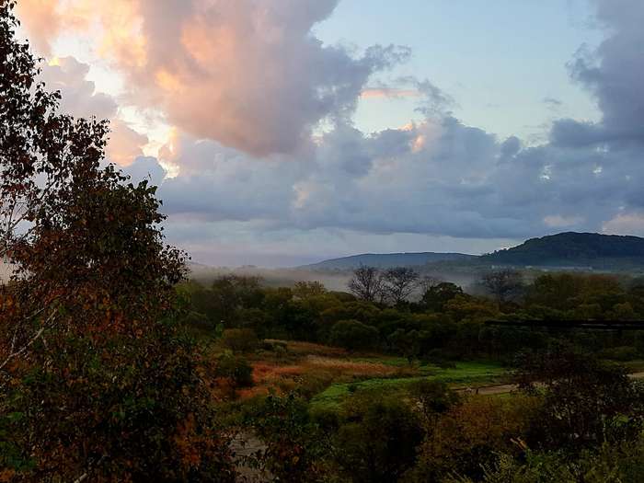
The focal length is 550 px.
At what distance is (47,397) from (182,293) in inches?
140

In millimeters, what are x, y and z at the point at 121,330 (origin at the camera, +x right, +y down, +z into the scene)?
(-4501, 2007, 12430)

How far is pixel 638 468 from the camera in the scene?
60.9 feet

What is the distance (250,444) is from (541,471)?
1021 inches

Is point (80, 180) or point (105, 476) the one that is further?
point (80, 180)

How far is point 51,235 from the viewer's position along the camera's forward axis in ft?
41.2

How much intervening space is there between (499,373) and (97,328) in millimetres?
59423

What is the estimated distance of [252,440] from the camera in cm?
4138

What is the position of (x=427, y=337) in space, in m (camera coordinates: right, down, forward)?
(14.95, 13.58, 78.44)

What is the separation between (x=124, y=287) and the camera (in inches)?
511

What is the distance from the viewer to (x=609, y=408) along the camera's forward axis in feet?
90.9

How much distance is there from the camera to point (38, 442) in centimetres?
1036

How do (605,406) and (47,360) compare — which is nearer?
(47,360)

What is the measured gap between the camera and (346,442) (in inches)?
1146

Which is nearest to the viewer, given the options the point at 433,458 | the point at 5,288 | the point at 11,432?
the point at 11,432

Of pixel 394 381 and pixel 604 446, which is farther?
pixel 394 381

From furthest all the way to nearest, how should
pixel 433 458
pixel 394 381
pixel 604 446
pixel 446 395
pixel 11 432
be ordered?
pixel 394 381 → pixel 446 395 → pixel 433 458 → pixel 604 446 → pixel 11 432

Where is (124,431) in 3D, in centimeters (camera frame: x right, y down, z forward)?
(-382, 367, 1069)

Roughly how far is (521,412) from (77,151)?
26.0m

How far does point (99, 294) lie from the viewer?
1249cm

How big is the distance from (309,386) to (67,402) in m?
42.7

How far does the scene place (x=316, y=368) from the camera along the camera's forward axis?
64.8 meters

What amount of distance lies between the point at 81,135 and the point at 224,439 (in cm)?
823
